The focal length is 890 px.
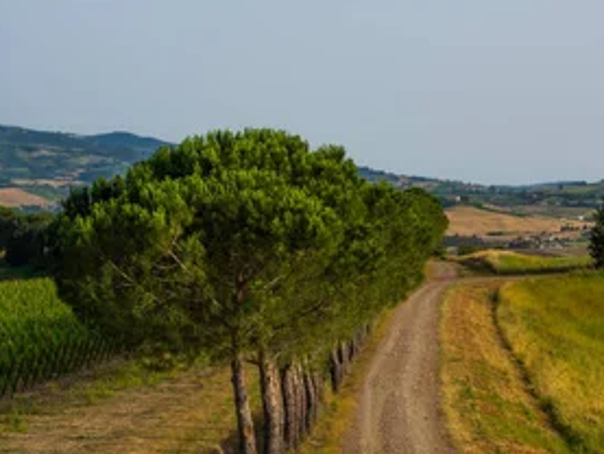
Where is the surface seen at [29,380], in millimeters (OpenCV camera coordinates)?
(-14622, 8379, 50599)

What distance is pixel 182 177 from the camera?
24327 mm

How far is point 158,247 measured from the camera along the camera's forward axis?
69.5 ft

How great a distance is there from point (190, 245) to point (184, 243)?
1.40 feet

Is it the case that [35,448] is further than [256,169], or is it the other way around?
[35,448]

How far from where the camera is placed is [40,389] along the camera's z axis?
4982 cm

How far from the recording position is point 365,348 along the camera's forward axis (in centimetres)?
5798

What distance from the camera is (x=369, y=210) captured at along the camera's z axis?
31.7 meters

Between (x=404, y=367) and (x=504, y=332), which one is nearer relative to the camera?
(x=404, y=367)

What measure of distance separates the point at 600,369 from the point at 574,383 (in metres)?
6.01

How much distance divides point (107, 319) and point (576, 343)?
45.2m

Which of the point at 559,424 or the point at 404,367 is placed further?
the point at 404,367

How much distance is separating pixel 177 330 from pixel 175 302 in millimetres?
825

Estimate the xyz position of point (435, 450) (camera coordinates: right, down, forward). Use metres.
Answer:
(4.93, 8.33, 32.71)

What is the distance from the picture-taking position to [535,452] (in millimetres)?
33664

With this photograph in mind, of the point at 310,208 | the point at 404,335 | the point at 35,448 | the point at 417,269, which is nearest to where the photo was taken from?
the point at 310,208

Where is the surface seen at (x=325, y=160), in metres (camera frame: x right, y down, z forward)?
(0.74, -1.97, 26.83)

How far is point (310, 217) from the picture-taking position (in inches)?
864

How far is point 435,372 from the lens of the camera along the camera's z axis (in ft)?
157

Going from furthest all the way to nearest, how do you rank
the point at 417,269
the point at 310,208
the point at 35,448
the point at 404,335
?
1. the point at 404,335
2. the point at 417,269
3. the point at 35,448
4. the point at 310,208

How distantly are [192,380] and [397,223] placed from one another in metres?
19.0

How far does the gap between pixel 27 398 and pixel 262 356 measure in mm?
25175

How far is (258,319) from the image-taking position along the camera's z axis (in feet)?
75.8
